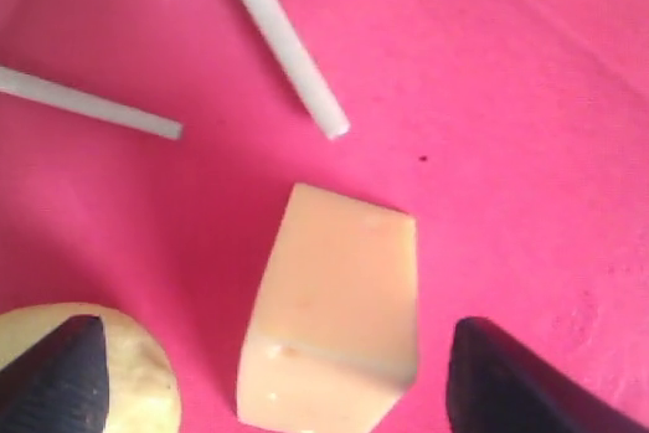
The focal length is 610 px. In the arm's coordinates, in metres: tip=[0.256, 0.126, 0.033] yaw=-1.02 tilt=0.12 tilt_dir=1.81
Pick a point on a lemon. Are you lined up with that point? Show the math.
Lemon: pixel (140, 405)
Spot straight below the gripper: (284, 358)
Offset right in the picture: about -0.033 m
Offset up in the picture: about -0.021 m
Picture right, in the arm's axes = (cos(yaw), sin(yaw)) = (cos(-1.02), sin(-1.02)) = (0.523, -0.852)
Picture up, in the arm's axes = (-sin(yaw), cos(yaw)) = (0.852, 0.523)
Move = offset right * picture right + offset up * picture up = -0.033 * (0.523, -0.852) + (-0.021) * (0.852, 0.523) = (-0.035, 0.017) m
Goal = tip + move = (0.256, 0.126) + (-0.035, 0.017) = (0.221, 0.143) m
Distance to move = sqrt((-0.035)^2 + 0.017^2) = 0.039 m
Lined up (within 0.02 m)? 0.039 >= 0.02, so no
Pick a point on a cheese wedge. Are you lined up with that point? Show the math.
Cheese wedge: pixel (334, 307)
Spot straight below the gripper: (284, 358)
Offset right in the picture: about 0.010 m
Offset up in the picture: about 0.008 m
Picture right, in the arm's axes = (cos(yaw), sin(yaw)) = (cos(-1.02), sin(-1.02)) = (0.523, -0.852)
Picture up, in the arm's axes = (-sin(yaw), cos(yaw)) = (0.852, 0.523)
Move = offset right * picture right + offset up * picture up = 0.010 * (0.523, -0.852) + 0.008 * (0.852, 0.523) = (0.012, -0.004) m
Goal = tip + move = (0.256, 0.126) + (0.012, -0.004) = (0.268, 0.122) m
Distance to move = sqrt(0.012^2 + (-0.004)^2) = 0.013 m
Lined up (within 0.02 m)? 0.013 < 0.02, so yes
